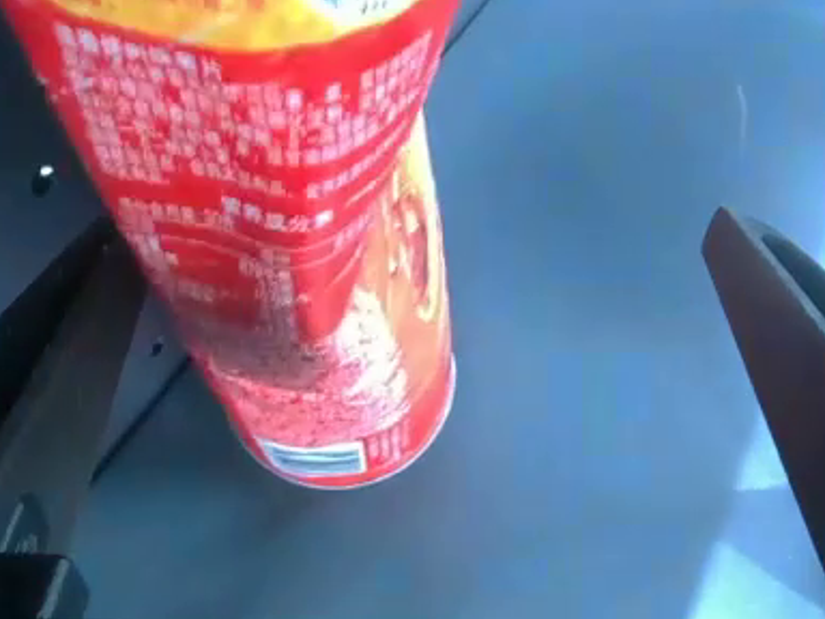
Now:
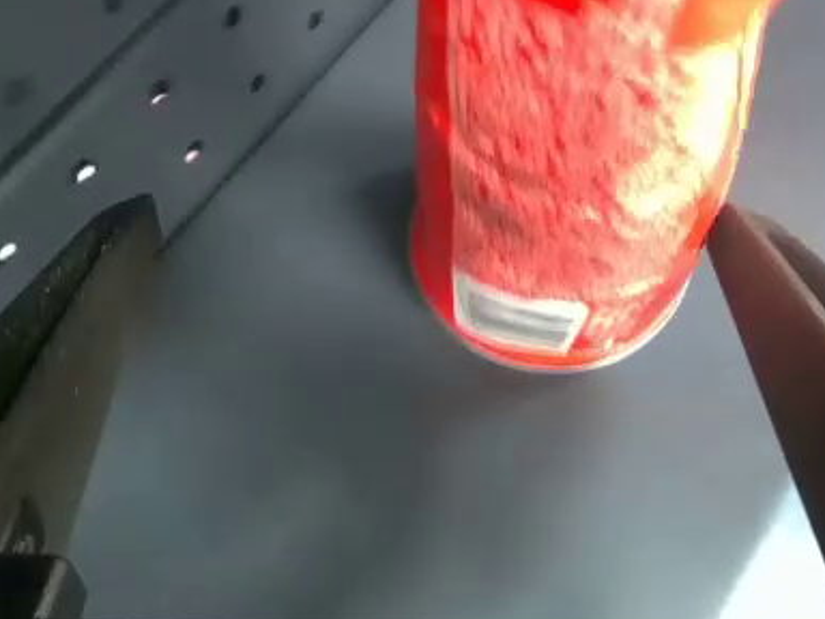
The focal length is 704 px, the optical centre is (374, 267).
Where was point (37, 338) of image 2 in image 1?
on the gripper
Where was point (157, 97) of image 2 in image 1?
hidden
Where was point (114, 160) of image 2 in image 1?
hidden
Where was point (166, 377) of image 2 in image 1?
[123, 572]
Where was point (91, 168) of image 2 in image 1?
hidden
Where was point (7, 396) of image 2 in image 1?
on the gripper
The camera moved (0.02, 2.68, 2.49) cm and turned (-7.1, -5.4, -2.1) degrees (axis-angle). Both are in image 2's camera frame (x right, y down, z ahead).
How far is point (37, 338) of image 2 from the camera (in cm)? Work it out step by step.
Same point in image 1: it moves with the camera, so can't triangulate
Depth: about 9.0 cm
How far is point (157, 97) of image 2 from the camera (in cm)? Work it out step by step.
Same point in image 1: hidden, so can't triangulate
Depth: about 15.5 cm
